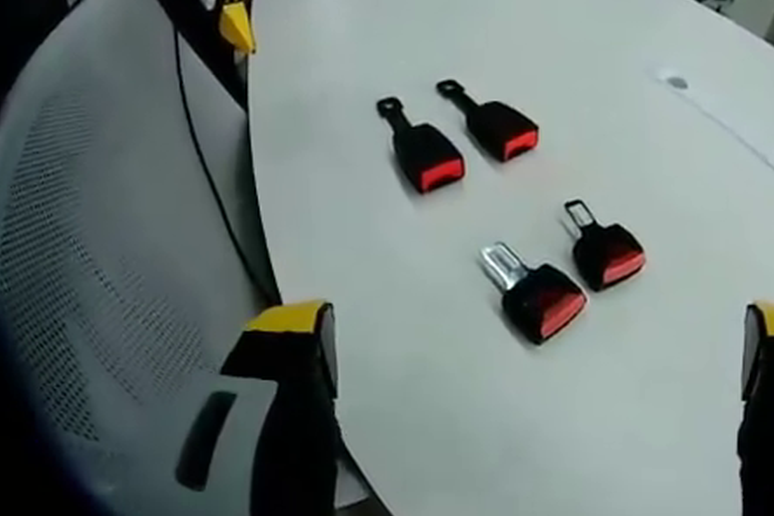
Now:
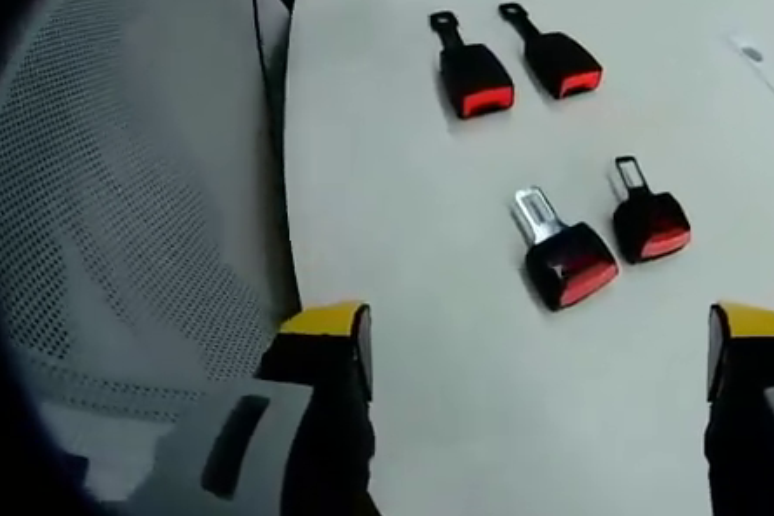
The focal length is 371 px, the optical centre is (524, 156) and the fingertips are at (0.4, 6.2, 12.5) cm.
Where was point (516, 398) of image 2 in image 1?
[518, 425]
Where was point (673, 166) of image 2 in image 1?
[619, 198]
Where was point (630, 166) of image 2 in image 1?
[579, 208]
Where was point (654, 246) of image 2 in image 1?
[614, 271]
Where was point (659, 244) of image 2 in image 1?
[618, 269]
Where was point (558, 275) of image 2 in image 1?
[533, 313]
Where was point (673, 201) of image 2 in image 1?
[623, 230]
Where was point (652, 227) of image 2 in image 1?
[609, 256]
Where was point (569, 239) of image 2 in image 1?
[536, 280]
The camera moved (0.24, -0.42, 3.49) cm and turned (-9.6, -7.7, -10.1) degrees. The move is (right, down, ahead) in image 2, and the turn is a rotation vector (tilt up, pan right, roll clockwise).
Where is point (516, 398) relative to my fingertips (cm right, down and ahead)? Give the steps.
Same point in image 1: (518, 425)
Lens distortion: too large to triangulate
Depth by eye ≈ 19.8 cm
Right of the camera ≈ -0.5 cm
Down from the camera ≈ 15.3 cm
Offset = (right, down, depth) − fingertips = (-0.5, 15.3, 19.8) − (0.4, 6.2, 12.5) = (-0.9, 9.1, 7.3) cm
Between the fingers? no
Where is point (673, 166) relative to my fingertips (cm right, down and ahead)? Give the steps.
Same point in image 1: (619, 198)
Lens distortion: small
Without the rotation = (619, 198) rotated by (9.6, 7.7, 10.1) degrees = (669, 157)
Parallax in y = 157 − 166 = -9 px, too small to triangulate
Depth by eye ≈ 33.3 cm
Right of the camera ≈ 14.3 cm
Down from the camera ≈ 1.0 cm
Offset = (right, down, depth) − fingertips = (14.3, 1.0, 33.3) − (0.4, 6.2, 12.5) = (13.9, -5.2, 20.8) cm
Between the fingers? no
